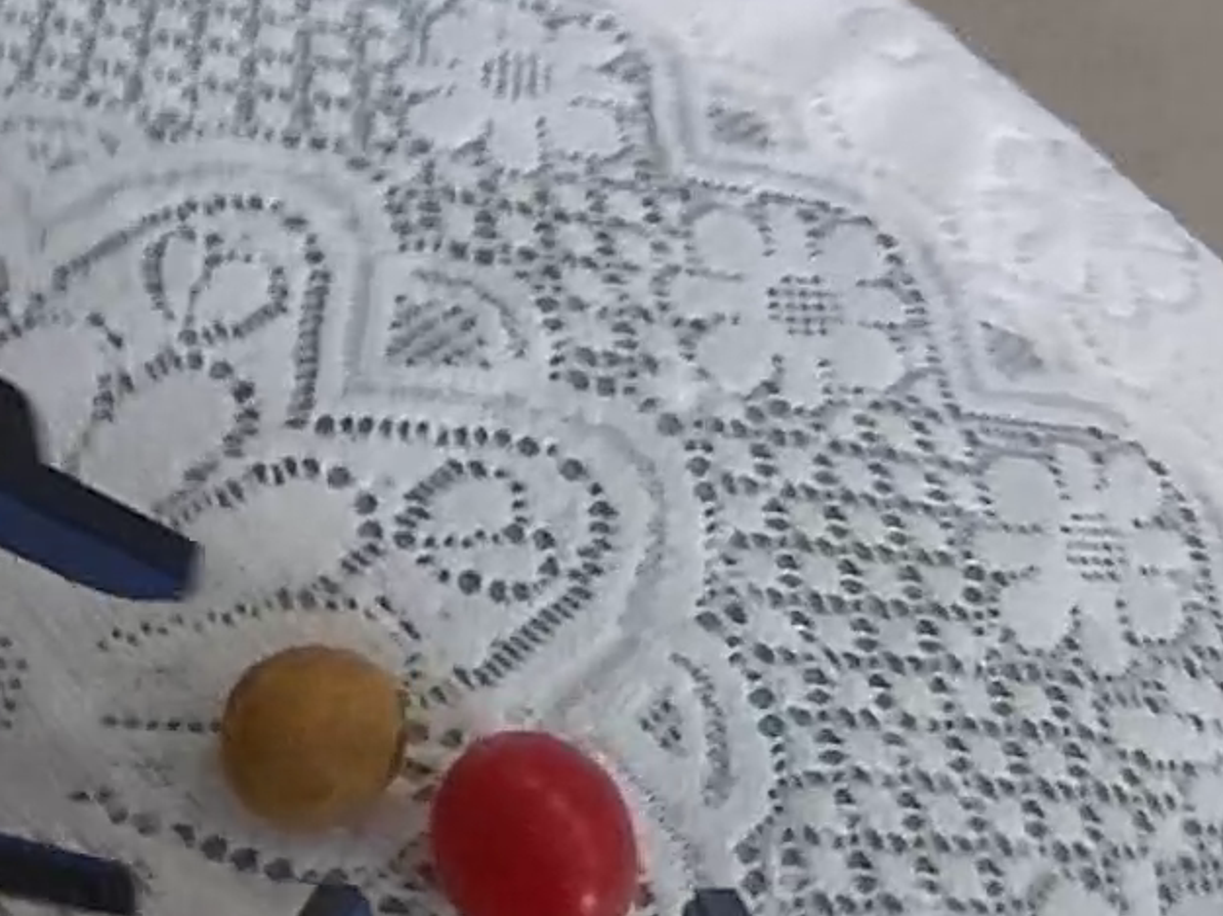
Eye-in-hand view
**A gripper sweeps horizontally across the image from the right edge to the left edge. Which does it pass first, the brown fruit @ (315,733) or the red fruit @ (532,838)?**
the red fruit

**With x increasing rightward, is the step dx from the brown fruit @ (315,733) to the image centre positive?**
yes

